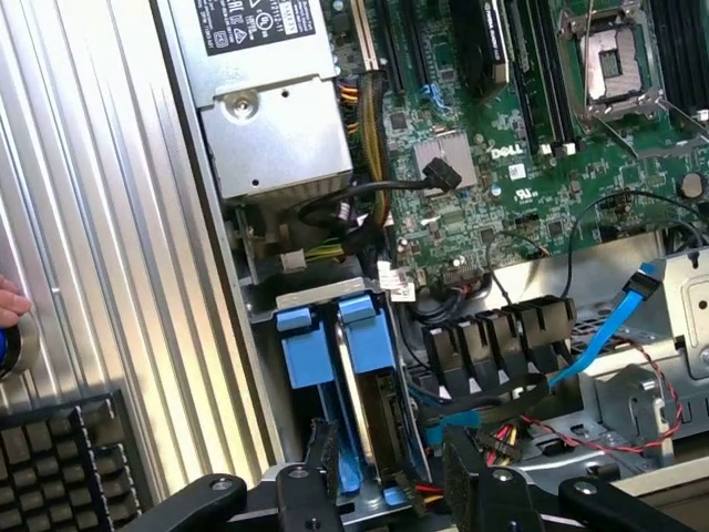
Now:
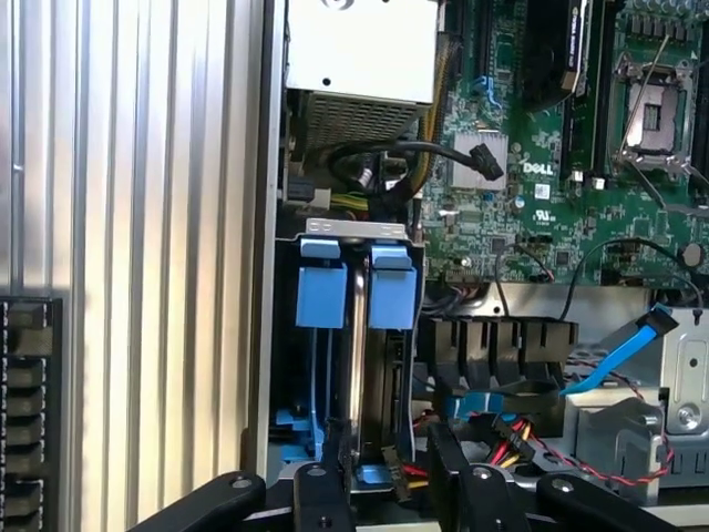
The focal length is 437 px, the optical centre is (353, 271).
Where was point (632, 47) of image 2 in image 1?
[570, 1]
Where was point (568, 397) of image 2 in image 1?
[581, 370]
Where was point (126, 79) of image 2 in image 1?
[117, 189]
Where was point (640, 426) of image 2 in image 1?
[643, 391]
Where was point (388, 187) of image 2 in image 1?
[358, 224]
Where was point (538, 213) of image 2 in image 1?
[519, 193]
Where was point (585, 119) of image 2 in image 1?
[537, 92]
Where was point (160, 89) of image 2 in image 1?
[146, 188]
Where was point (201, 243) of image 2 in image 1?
[219, 309]
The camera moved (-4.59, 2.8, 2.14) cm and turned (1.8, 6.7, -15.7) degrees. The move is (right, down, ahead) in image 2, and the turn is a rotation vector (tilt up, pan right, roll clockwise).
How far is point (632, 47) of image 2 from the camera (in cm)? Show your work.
Match in image 1: (570, 1)
Lens distortion: small
Without the rotation = (570, 1) rotated by (-1.8, -6.7, 15.7) degrees = (564, 91)
Parallax in x = 564 - 632 = -68 px
Pixels from centre = 564 - 353 = 211 px
Depth = (focal length * move right - pixels from centre * move ahead) / parallax = (437 * (-4.59) - 211 * 2.14) / (-68) = (-2005.83 - 451.54) / (-68) = -2457.37 / (-68) = 36.1 cm
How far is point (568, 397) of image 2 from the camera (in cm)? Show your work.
Match in image 1: (581, 370)
Lens distortion: small
Without the rotation = (581, 370) rotated by (-1.8, -6.7, 15.7) degrees = (487, 429)
Parallax in x = 487 - 568 = -81 px
Pixels from centre = 487 - 353 = 134 px
Depth = (focal length * move right - pixels from centre * move ahead) / parallax = (437 * (-4.59) - 134 * 2.14) / (-81) = (-2005.83 - 286.76) / (-81) = -2292.59 / (-81) = 28.3 cm
